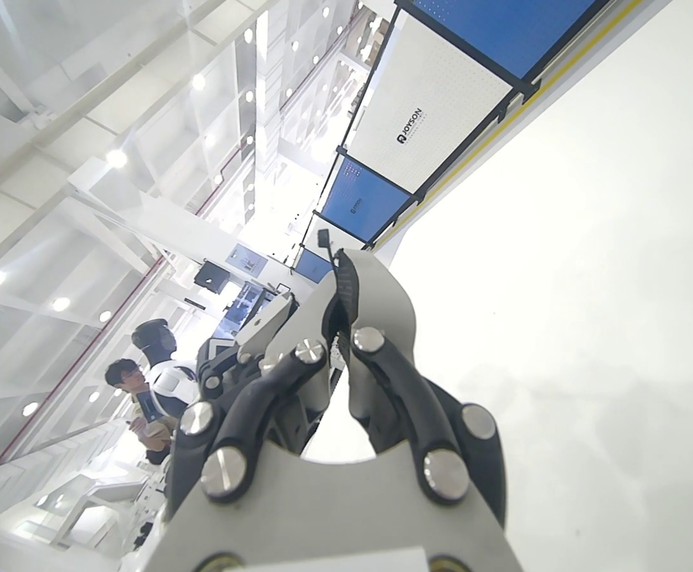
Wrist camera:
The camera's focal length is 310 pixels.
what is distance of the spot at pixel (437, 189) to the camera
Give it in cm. About 269.4 centimetres.
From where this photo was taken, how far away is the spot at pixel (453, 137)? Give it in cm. Around 236.9 centimetres.
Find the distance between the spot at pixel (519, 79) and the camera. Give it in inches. 73.5 inches.
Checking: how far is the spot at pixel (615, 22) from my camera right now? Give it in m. I'd say 1.355 metres.
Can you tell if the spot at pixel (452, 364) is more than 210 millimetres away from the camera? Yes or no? Yes
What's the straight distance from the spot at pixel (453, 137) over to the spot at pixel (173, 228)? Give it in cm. Estimated: 475.1 centimetres.
